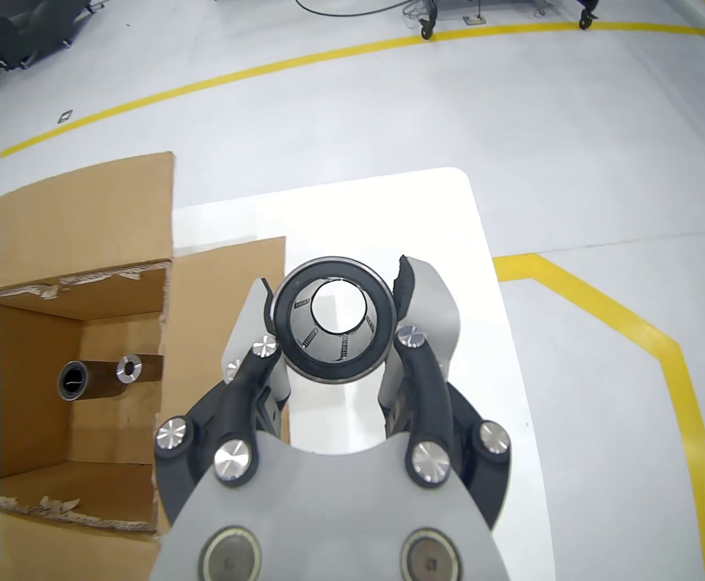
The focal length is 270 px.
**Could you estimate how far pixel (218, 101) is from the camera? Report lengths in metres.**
1.493 m

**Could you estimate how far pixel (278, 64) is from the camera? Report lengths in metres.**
1.532 m

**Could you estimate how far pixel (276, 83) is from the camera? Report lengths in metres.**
1.475 m

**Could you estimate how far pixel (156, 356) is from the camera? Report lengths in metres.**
0.370 m

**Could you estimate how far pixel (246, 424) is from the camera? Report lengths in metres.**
0.065 m

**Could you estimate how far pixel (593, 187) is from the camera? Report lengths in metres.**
1.021 m

